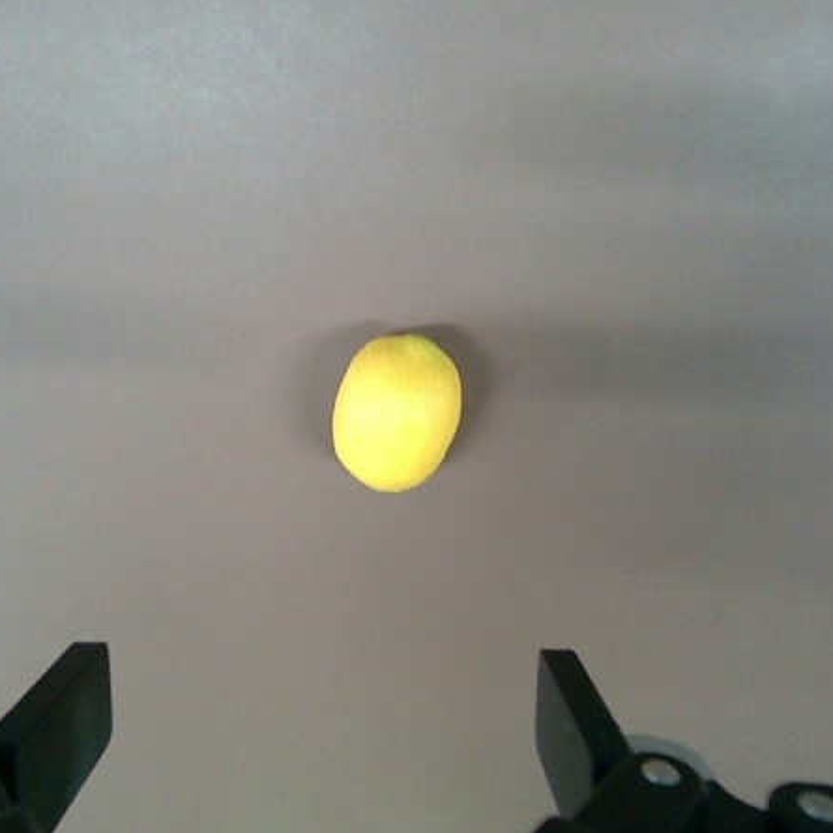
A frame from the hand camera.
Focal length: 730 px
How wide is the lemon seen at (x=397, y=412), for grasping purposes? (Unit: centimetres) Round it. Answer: The breadth of the lemon seen at (x=397, y=412) is about 6 cm.
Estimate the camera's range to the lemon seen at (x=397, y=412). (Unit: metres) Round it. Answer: The camera is separated from the lemon seen at (x=397, y=412) by 0.34 m.
